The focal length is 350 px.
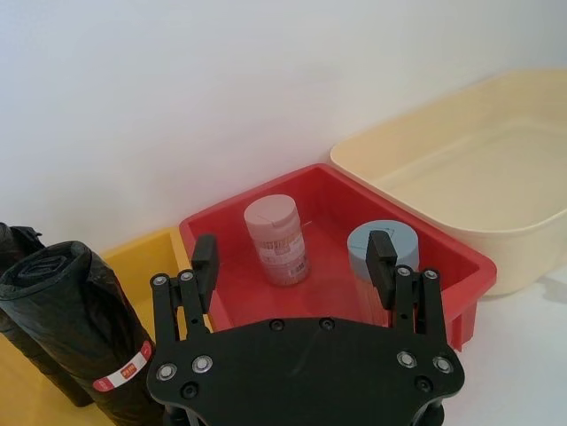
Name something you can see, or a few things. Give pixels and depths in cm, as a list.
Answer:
- garbage bag (75, 324): 17.2 cm

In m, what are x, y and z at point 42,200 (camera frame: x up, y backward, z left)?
(0.013, -0.318, 0.222)

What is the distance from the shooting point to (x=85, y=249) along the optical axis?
0.18 meters

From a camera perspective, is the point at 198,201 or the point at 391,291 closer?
the point at 391,291

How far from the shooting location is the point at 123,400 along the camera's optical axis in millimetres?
204

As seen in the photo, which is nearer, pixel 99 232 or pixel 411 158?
pixel 99 232

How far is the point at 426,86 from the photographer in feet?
1.58

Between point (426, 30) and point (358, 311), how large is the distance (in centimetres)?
36.5

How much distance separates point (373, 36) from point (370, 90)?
0.206 ft

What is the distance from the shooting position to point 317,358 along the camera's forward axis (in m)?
0.10

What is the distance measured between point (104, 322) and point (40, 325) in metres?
0.03

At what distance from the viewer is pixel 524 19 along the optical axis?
1.646 feet

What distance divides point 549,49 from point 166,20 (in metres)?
0.59

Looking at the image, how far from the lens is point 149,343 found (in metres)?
0.21

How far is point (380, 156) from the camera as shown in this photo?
1.598 feet

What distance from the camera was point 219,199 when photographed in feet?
1.34

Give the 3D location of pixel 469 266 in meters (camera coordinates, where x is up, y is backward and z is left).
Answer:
(-0.036, -0.240, -0.129)

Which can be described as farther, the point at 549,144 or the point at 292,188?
the point at 549,144
